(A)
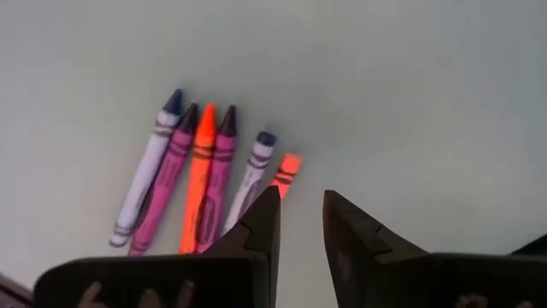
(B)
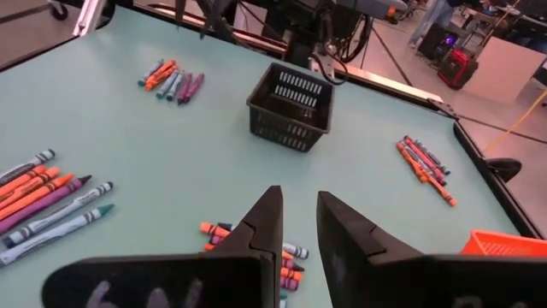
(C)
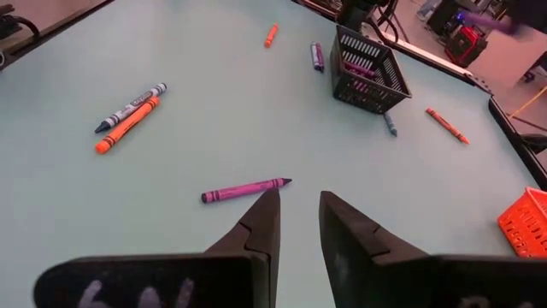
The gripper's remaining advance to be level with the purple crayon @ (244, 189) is 0.126m.
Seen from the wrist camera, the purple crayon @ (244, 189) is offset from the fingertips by 0.042m left.
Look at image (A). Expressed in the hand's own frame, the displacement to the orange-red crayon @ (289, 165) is 0.006m left, 0.009m up and 0.016m forward.
